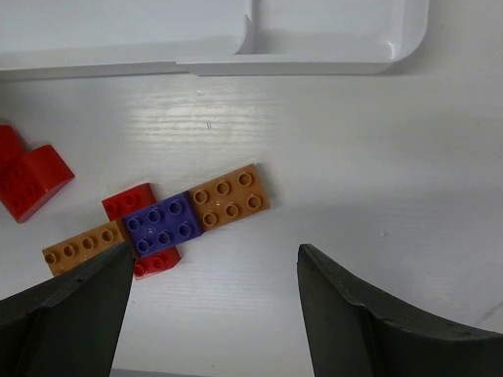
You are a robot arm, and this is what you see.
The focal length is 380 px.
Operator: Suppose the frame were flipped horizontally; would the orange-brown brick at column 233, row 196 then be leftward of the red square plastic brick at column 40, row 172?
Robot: Yes.
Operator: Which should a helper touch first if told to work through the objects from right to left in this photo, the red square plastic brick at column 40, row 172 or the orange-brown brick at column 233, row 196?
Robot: The orange-brown brick.
